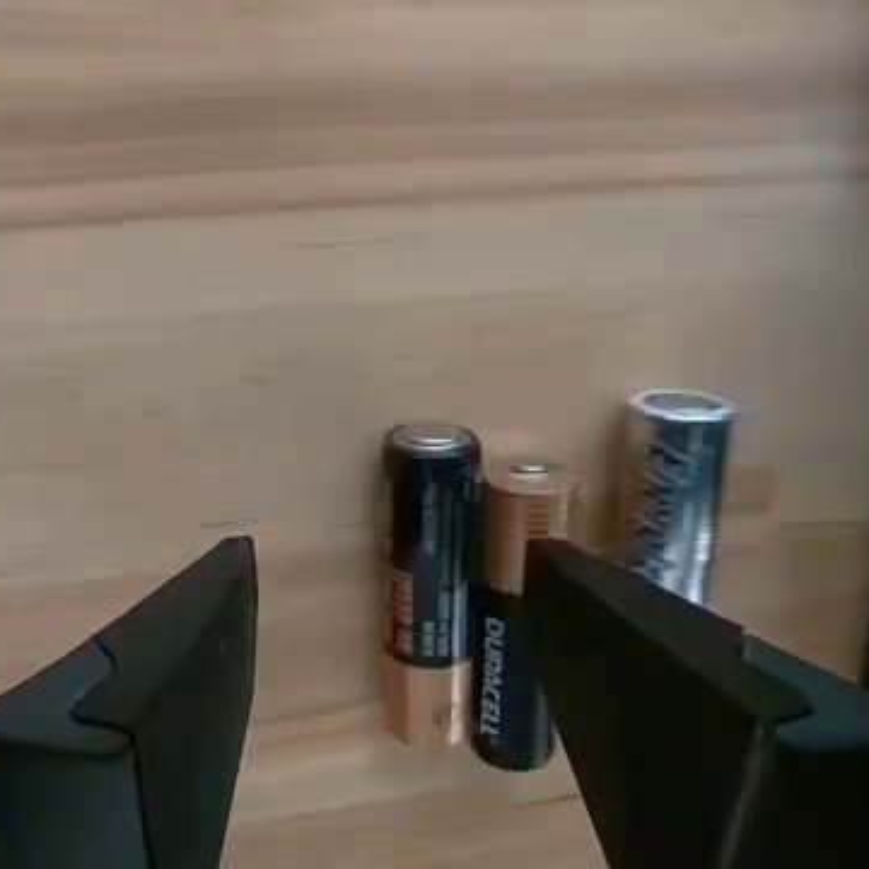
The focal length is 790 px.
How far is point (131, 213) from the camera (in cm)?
10.0
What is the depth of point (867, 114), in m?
0.109
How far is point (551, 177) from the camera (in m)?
0.106
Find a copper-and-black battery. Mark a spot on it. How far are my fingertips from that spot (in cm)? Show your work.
Where the fingertips would meet: pixel (408, 567), depth ≈ 10.9 cm
Copper-and-black battery: pixel (527, 503), depth ≈ 11.0 cm
Forward = object depth − fingertip depth = 11.0 − 10.9 = 0.1 cm
Right of the fingertips ≈ 1.7 cm
Down from the fingertips ≈ -0.9 cm
Straight-line distance = √(forward² + right² + down²) = √(0.1² + 1.7² + (-0.9)²) = 1.9 cm
